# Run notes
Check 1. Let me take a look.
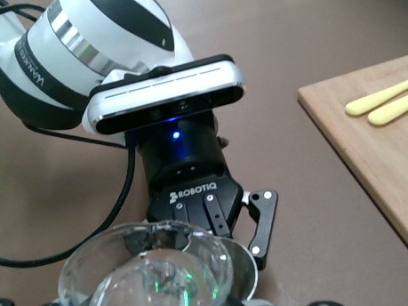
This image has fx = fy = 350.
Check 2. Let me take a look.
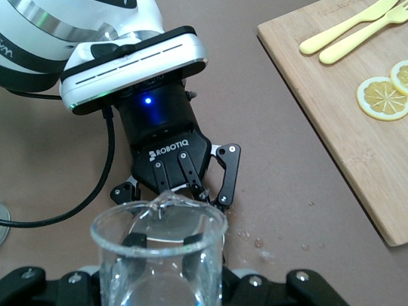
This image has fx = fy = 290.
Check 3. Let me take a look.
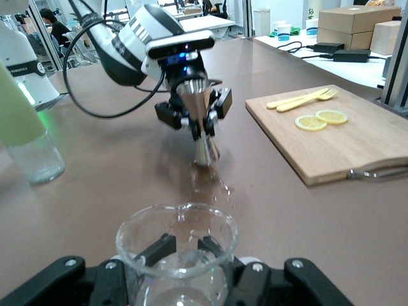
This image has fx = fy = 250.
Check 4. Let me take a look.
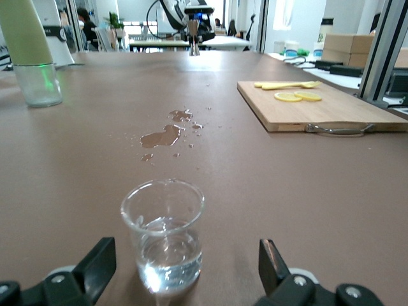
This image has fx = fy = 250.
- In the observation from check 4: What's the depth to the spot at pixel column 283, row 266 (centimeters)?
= 11.7
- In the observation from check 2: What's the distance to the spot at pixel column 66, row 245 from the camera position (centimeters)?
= 35.7
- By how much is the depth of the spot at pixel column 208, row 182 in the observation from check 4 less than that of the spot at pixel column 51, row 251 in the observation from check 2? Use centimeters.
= 8.5
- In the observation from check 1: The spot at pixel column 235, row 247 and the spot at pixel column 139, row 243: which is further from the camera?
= spot at pixel column 235, row 247
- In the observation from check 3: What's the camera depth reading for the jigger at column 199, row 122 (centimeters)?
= 33.6
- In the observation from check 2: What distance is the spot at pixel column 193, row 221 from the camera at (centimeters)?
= 16.3
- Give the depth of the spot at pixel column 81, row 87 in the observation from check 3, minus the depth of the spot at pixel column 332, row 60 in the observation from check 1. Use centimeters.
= 52.3
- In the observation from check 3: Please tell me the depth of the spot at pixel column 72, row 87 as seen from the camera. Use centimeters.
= 106.8
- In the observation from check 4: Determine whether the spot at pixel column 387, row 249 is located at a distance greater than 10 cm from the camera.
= yes
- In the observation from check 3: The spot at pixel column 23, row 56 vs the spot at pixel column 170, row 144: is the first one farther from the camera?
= yes
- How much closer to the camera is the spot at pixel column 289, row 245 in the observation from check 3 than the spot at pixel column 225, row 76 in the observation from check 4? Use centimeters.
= 54.8
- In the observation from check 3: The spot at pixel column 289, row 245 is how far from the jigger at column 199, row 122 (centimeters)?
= 19.0
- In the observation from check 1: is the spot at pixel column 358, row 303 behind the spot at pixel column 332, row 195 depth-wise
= no
